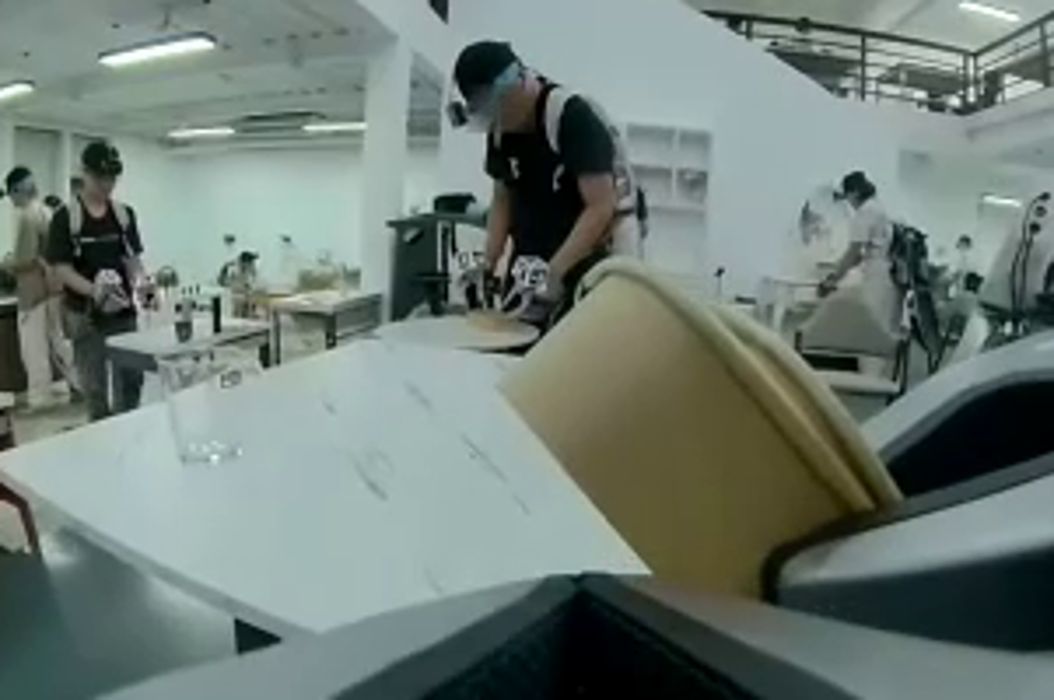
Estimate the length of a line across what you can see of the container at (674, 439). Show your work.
Physical span ~ 5.9 cm
Edges: (603, 511), (794, 351)
Span in pixels = sqrt((794 - 603)**2 + (511 - 351)**2) = 249 px
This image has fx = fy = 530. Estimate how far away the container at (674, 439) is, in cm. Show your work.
Depth = focal length * physical span / span in pixels = 530 * 5.9 / 249 = 12.6 cm
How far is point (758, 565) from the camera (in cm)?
11.1
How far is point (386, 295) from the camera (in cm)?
354.8
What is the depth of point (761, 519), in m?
0.11
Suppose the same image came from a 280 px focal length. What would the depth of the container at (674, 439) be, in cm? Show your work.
Depth = focal length * physical span / span in pixels = 280 * 5.9 / 249 = 6.6 cm
